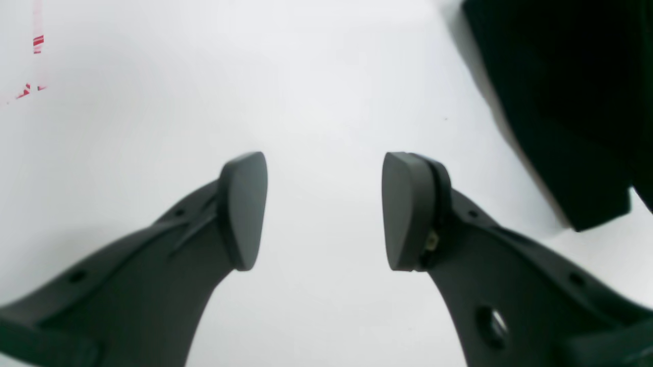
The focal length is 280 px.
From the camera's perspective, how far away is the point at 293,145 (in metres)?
0.21

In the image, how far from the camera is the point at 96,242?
194mm

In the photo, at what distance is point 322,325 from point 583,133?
258 mm

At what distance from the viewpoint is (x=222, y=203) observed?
0.270 feet

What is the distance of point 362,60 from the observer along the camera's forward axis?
0.22m

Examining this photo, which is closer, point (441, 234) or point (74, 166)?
point (441, 234)

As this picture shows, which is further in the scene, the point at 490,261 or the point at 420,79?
the point at 420,79

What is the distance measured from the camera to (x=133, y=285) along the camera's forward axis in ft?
0.19

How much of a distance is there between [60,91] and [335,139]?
20.7 centimetres

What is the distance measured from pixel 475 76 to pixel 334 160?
135 millimetres

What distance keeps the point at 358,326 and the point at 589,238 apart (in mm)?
197

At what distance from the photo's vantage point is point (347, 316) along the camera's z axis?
7.96 inches

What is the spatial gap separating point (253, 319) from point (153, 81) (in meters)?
0.19

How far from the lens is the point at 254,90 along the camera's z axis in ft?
0.69

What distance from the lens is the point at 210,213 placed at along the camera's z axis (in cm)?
8.1

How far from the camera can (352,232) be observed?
0.21 metres

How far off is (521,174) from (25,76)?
386 millimetres

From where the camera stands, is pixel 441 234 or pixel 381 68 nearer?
pixel 441 234

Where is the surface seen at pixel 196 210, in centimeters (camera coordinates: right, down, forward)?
(-4.0, 0.7, 8.2)

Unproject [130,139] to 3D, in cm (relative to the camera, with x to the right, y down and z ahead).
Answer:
(-14.8, -3.5, 20.2)

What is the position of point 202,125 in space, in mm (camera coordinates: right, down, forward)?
(-97, -46, 207)
